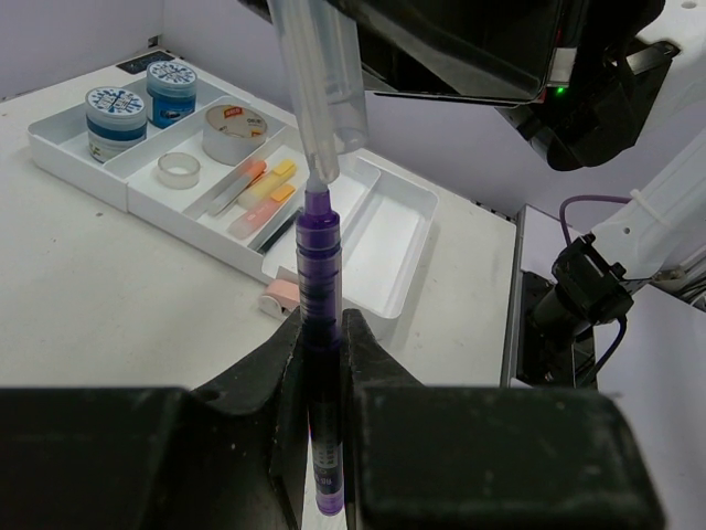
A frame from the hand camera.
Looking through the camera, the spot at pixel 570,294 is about forty-nine centimetres away.
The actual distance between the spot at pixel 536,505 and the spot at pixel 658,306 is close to eighty-four centimetres.
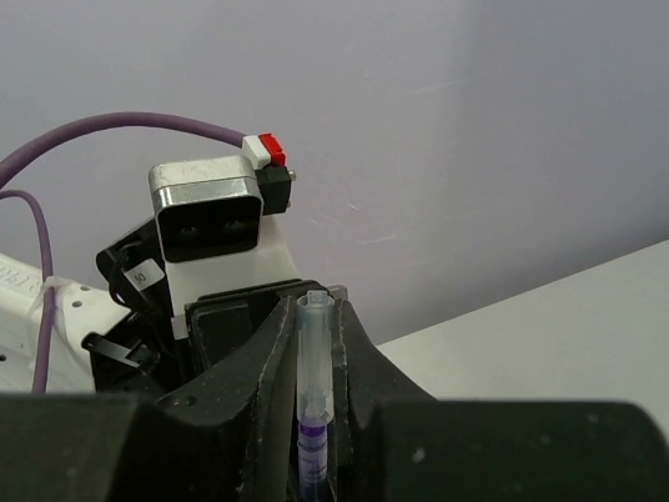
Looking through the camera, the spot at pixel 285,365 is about ten centimetres away.
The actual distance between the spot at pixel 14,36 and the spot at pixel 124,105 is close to fourteen centimetres.
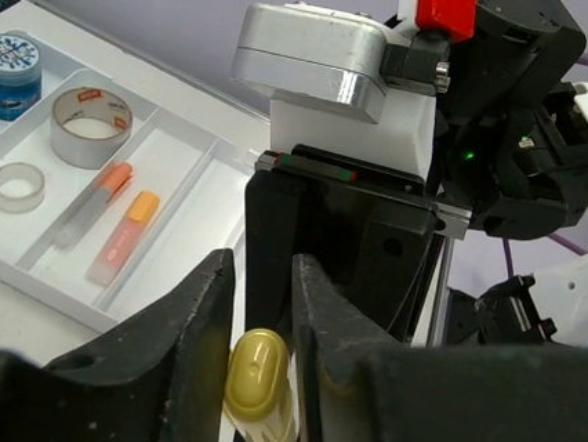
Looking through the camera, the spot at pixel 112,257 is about fifty-two centimetres away.
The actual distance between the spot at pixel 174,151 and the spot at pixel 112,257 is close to eighteen centimetres.
